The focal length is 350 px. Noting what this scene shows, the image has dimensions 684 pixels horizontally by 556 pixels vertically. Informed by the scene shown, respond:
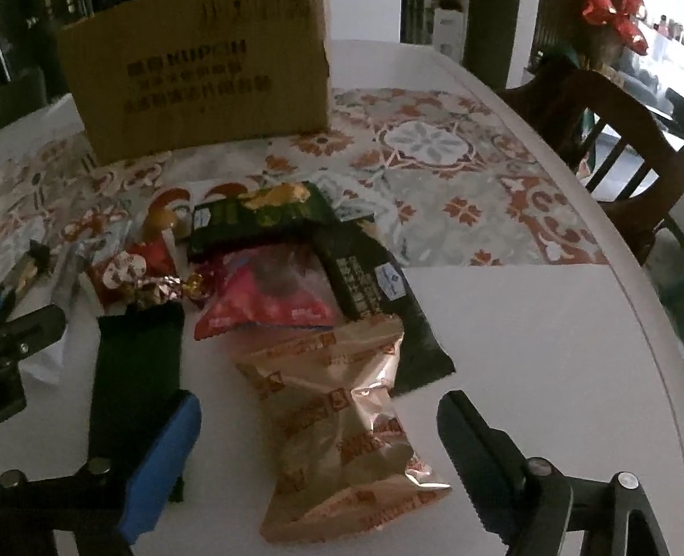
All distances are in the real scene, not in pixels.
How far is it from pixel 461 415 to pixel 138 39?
311 millimetres

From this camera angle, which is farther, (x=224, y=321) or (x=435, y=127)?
(x=435, y=127)

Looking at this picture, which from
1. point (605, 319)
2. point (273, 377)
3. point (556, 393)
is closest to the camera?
point (273, 377)

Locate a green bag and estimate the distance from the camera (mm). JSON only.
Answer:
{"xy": [257, 216], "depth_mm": 193}

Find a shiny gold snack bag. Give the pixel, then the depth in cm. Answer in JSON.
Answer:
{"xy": [348, 427], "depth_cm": 9.9}

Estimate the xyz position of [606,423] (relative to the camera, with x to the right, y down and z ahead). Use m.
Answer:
(0.135, 0.070, 0.128)

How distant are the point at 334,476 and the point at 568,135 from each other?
2.062 feet

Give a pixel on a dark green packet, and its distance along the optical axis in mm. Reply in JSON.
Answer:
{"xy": [138, 376], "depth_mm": 135}

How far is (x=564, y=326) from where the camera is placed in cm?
16.5

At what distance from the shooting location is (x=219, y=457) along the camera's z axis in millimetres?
122

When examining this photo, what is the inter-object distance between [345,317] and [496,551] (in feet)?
0.40

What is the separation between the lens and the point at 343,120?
30.9cm

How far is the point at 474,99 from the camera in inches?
14.44

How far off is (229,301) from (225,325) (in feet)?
0.04

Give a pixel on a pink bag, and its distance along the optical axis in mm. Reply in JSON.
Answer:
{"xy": [269, 296], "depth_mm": 144}

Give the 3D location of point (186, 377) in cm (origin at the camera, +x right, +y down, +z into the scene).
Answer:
(-7.1, 4.5, 14.4)

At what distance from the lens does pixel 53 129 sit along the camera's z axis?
1.301 ft

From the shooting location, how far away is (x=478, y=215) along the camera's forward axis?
0.22m

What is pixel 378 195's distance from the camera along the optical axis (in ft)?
0.76

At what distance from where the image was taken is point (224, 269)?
0.17 metres

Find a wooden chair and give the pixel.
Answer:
[629, 119]

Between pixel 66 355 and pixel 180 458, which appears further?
pixel 66 355
